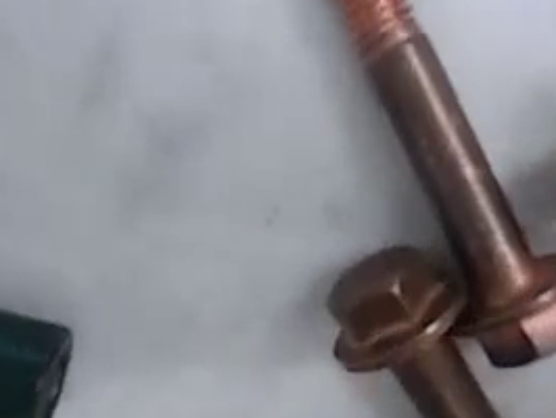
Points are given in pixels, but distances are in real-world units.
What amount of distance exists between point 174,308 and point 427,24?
56mm

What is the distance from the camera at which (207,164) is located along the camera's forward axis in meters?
0.140

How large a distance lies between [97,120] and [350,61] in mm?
37

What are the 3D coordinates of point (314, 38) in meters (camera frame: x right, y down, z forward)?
(0.005, -0.024, 0.139)

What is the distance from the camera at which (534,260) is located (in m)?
0.130

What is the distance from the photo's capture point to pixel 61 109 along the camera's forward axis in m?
0.140

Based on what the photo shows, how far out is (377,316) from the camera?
0.130m

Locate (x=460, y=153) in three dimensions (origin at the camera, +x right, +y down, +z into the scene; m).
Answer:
(0.025, -0.008, 0.130)

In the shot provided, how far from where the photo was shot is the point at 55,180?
0.462 feet

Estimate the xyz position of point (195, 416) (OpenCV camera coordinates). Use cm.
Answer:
(-1.3, 3.2, 14.5)

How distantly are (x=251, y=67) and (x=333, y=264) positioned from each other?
31 mm

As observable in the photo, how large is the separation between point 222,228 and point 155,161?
0.013 meters

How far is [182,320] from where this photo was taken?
14.3 cm

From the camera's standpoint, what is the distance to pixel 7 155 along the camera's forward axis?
0.140 metres

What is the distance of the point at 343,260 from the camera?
14.2cm

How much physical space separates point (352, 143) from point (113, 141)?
3.4 centimetres

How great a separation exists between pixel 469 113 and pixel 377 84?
0.017 meters

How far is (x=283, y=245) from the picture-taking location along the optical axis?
14.2cm
